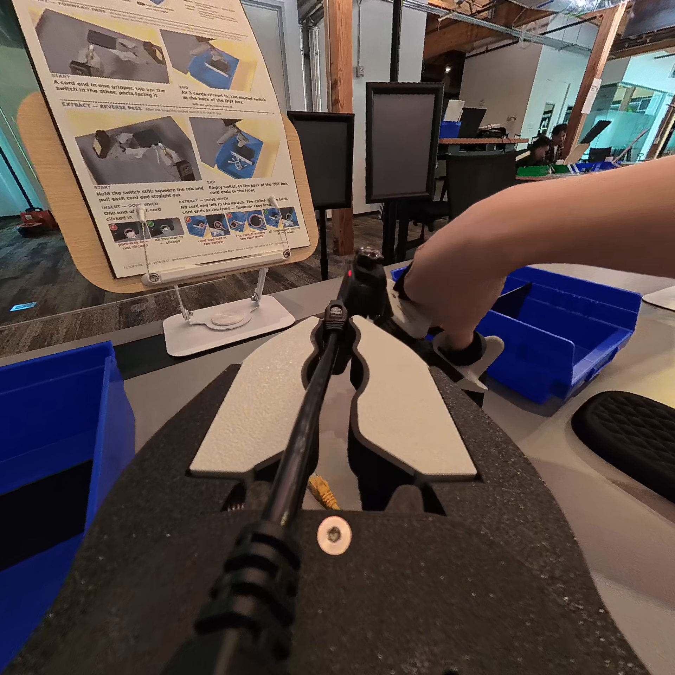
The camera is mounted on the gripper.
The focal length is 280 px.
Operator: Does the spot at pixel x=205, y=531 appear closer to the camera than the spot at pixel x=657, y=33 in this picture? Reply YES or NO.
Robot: YES
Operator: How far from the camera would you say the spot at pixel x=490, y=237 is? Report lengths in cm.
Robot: Somewhere near 16.4 centimetres.
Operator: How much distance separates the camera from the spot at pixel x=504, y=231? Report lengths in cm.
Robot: It's 16.0 centimetres away.
